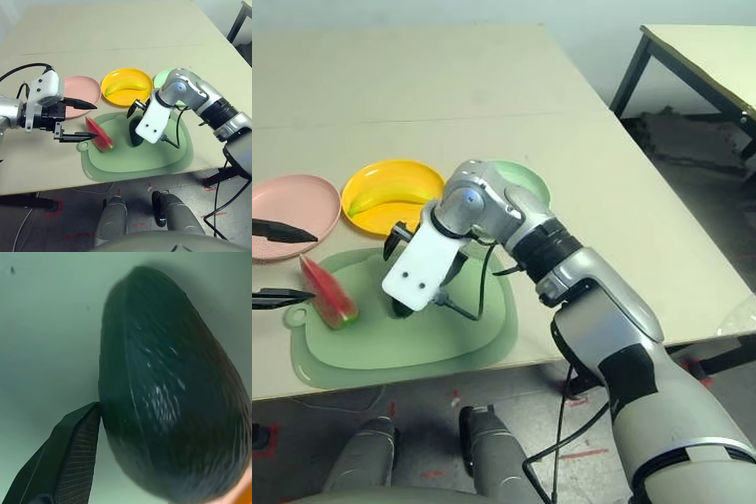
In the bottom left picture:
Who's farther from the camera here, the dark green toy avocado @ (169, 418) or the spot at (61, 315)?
the spot at (61, 315)

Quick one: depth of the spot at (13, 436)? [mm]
approximately 137 mm

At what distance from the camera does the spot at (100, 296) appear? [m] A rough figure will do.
approximately 0.13 m

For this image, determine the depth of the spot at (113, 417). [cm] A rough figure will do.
approximately 12 cm

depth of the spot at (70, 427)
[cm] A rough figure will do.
approximately 11 cm

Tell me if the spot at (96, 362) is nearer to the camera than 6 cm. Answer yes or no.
no

